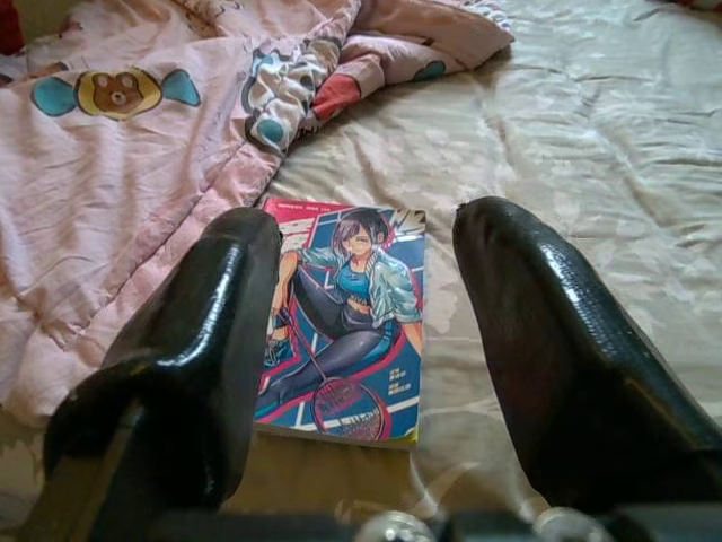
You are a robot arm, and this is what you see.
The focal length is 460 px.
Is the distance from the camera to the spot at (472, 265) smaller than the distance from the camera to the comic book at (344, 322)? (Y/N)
Y

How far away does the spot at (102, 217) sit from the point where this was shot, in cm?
36.7 cm

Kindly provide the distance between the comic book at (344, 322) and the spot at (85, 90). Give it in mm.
360 mm

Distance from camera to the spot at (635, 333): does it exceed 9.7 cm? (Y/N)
N

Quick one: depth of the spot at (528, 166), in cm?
50.1 cm

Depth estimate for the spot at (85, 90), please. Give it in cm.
45.1 cm

